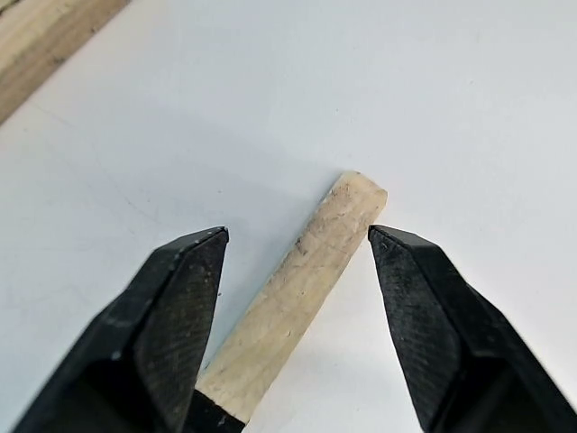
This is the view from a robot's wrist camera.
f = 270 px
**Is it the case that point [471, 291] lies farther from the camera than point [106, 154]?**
no

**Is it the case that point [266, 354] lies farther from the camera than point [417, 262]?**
yes

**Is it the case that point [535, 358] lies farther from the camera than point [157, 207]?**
no

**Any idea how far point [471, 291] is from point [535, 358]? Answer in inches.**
0.7

